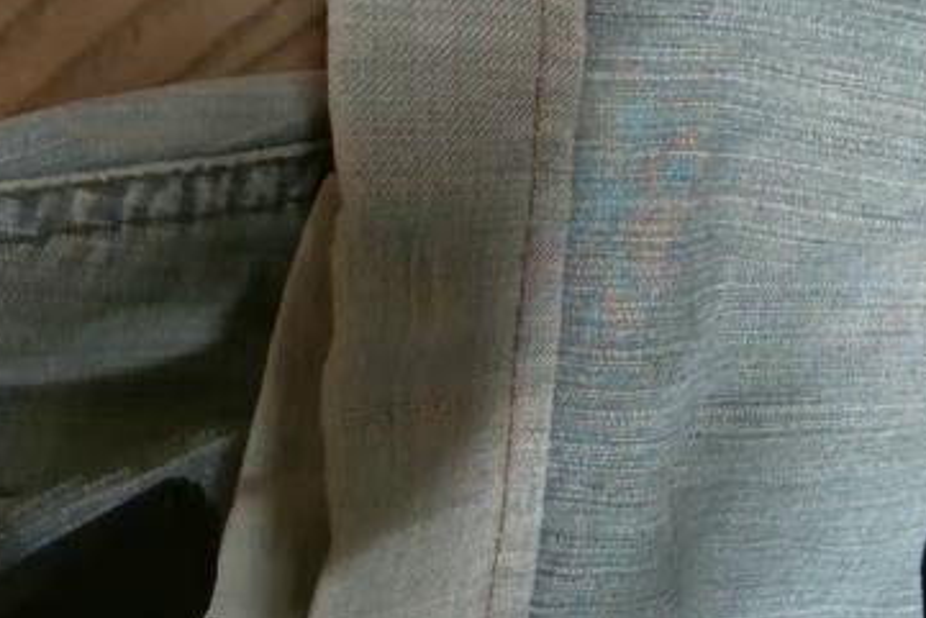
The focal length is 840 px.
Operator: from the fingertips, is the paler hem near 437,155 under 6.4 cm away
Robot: yes
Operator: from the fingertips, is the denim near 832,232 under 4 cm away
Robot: no
